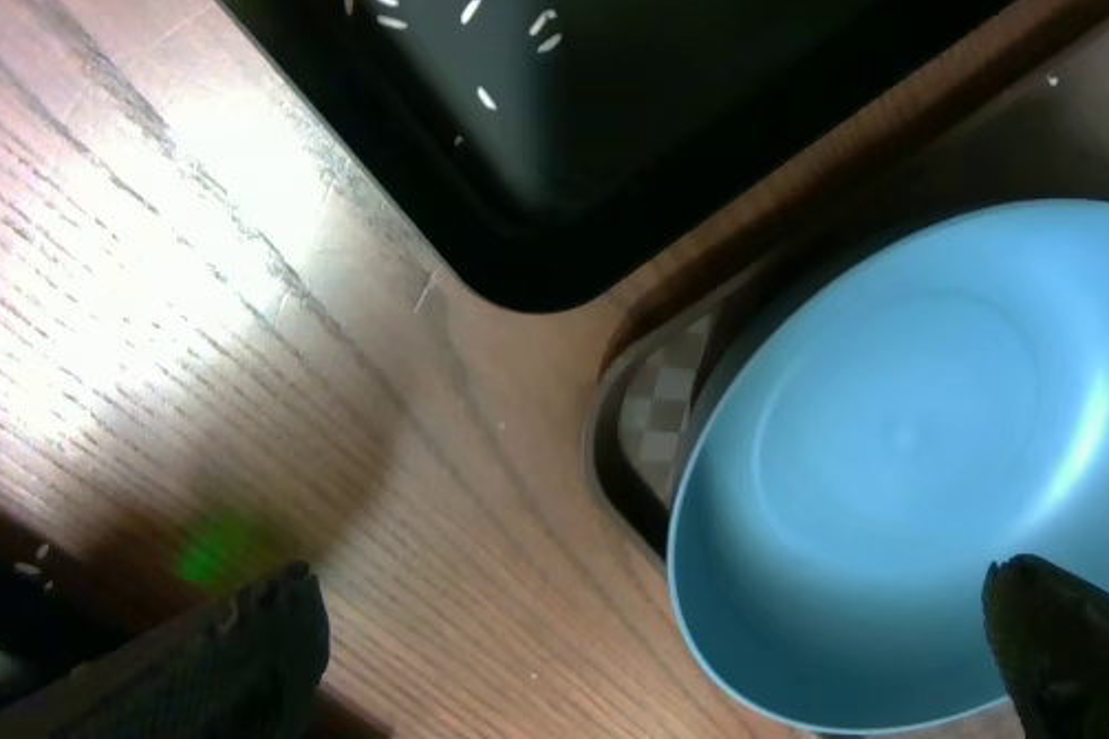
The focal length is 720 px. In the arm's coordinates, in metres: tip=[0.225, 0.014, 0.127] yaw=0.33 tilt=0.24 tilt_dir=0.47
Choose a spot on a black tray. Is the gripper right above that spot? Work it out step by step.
Black tray: pixel (730, 45)
Spot straight below the gripper: (559, 320)
Error right in the picture ~ 0.055 m
Error up in the picture ~ 0.065 m
Picture right, in the arm's axes = (cos(yaw), sin(yaw)) = (cos(0.33), sin(0.33)) = (0.946, 0.324)
Picture up, in the arm's axes = (-sin(yaw), cos(yaw)) = (-0.324, 0.946)
Move = error right * picture right + error up * picture up = 0.055 * (0.946, 0.324) + 0.065 * (-0.324, 0.946) = (0.031, 0.079) m
Target = tip + move = (0.225, 0.014) + (0.031, 0.079) = (0.256, 0.093) m
Length of the move = sqrt(0.031**2 + 0.079**2) = 0.085 m
Lined up (within 0.02 m)? 0.085 >= 0.02, so no
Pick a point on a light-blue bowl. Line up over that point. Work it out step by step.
Light-blue bowl: pixel (982, 411)
Spot straight below the gripper: (559, 320)
Error right in the picture ~ 0.160 m
Error up in the picture ~ -0.062 m
Picture right, in the arm's axes = (cos(yaw), sin(yaw)) = (cos(0.33), sin(0.33)) = (0.946, 0.324)
Picture up, in the arm's axes = (-sin(yaw), cos(yaw)) = (-0.324, 0.946)
Move = error right * picture right + error up * picture up = 0.160 * (0.946, 0.324) + (-0.062) * (-0.324, 0.946) = (0.171, -0.007) m
Target = tip + move = (0.225, 0.014) + (0.171, -0.007) = (0.396, 0.007) m
Length of the move = sqrt(0.171**2 + (-0.007)**2) = 0.171 m
Lined up before moving (within 0.02 m)? 0.171 >= 0.02, so no
